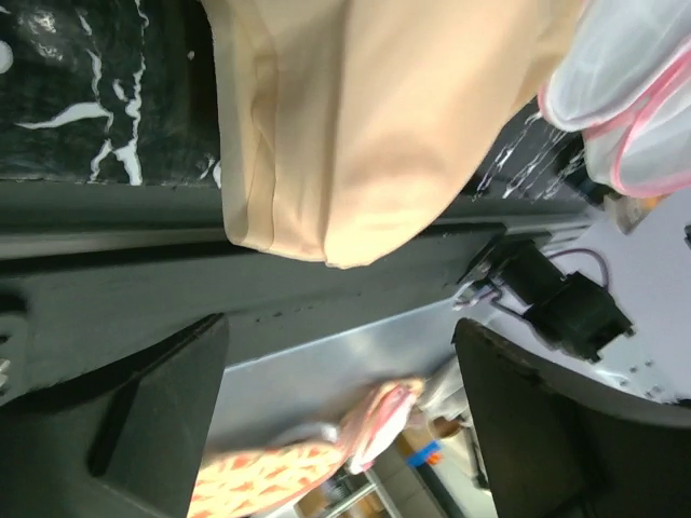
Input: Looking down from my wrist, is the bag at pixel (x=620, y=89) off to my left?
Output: Nope.
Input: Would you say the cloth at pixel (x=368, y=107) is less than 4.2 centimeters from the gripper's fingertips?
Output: Nope.
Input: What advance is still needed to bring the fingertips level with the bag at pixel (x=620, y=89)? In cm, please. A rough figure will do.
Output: Estimated 21 centimeters.
